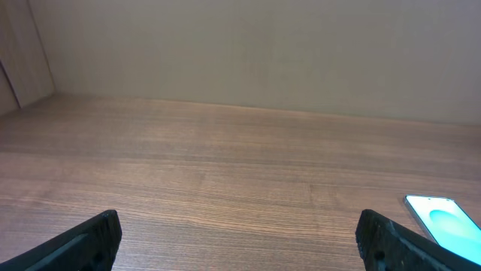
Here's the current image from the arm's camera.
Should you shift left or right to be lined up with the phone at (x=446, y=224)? right
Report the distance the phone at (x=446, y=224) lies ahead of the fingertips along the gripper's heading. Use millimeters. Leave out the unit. 161
